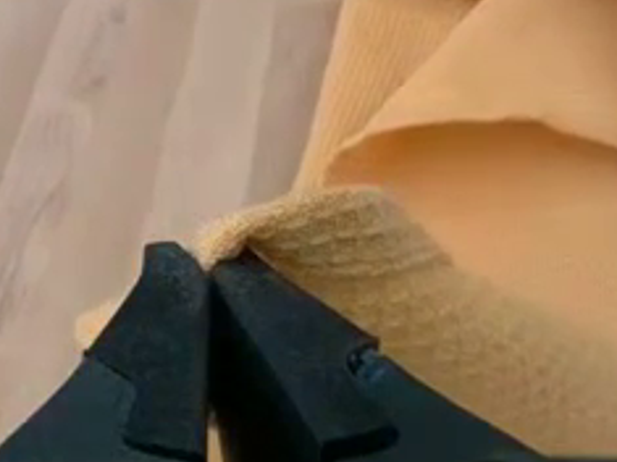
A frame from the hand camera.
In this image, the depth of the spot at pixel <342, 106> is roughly 0.37 meters.
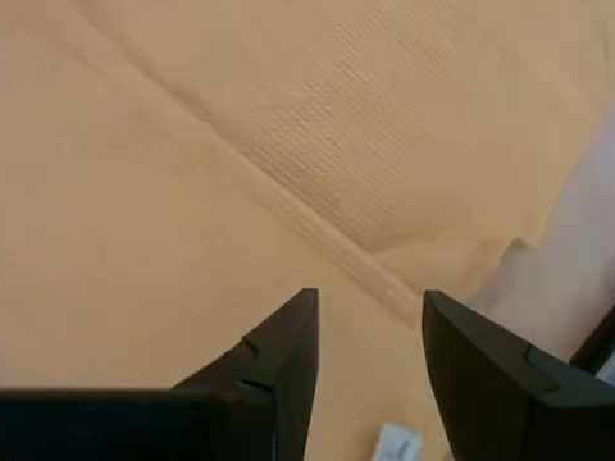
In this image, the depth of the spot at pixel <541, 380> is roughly 0.06 meters.
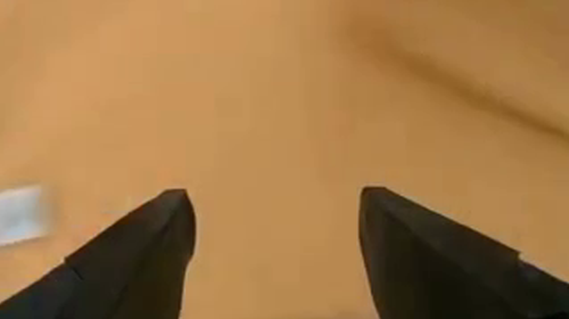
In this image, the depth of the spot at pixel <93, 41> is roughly 0.31 meters.
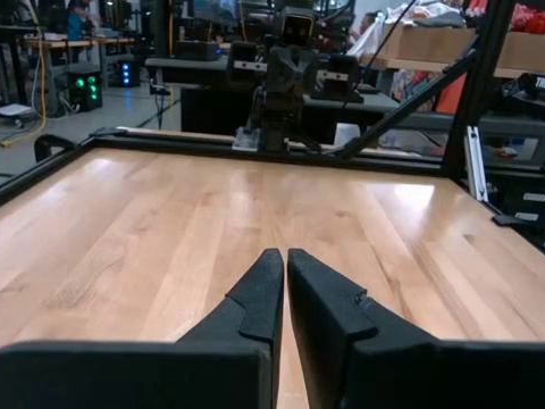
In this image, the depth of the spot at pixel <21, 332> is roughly 0.28 meters.
